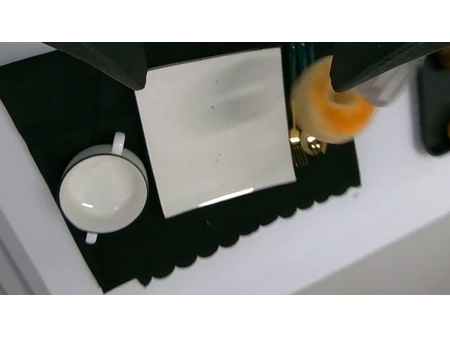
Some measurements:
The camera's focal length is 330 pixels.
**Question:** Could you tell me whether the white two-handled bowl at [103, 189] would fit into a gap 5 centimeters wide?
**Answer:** No.

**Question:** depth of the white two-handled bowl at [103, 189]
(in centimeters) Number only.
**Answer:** 43.3

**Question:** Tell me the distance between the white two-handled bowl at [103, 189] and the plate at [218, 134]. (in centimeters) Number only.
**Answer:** 17.4

